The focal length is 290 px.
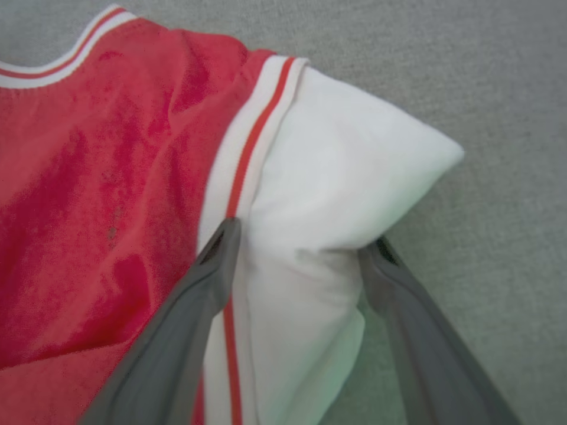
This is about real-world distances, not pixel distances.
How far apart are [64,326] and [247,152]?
97mm

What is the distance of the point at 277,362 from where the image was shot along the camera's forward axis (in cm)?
10.0

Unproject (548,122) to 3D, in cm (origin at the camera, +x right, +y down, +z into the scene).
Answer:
(11.2, -3.8, 11.4)

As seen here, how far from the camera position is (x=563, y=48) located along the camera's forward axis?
122mm

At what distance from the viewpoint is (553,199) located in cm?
10.7

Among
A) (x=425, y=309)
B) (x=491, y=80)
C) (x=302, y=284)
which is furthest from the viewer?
(x=491, y=80)

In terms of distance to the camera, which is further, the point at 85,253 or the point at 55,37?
the point at 55,37

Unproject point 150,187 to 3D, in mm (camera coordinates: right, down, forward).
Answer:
(-50, -9, 109)

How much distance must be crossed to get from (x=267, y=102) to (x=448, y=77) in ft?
0.27

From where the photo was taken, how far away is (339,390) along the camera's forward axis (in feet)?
0.35

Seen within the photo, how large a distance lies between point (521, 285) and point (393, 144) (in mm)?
71

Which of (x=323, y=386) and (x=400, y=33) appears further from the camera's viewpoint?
(x=400, y=33)

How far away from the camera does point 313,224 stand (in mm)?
101

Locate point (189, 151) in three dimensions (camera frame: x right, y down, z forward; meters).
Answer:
(-0.036, -0.024, 0.112)

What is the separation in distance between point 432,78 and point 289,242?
0.10m

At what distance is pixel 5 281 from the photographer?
0.12 m

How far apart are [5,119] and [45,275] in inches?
3.17

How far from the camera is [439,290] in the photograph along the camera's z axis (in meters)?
0.10

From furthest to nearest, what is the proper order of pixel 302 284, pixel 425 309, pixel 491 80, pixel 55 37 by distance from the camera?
1. pixel 55 37
2. pixel 491 80
3. pixel 302 284
4. pixel 425 309

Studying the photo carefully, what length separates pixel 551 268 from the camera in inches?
3.99

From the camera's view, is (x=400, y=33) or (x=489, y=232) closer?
(x=489, y=232)

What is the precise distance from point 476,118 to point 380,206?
0.215 ft

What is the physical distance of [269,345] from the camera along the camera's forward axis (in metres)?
0.10
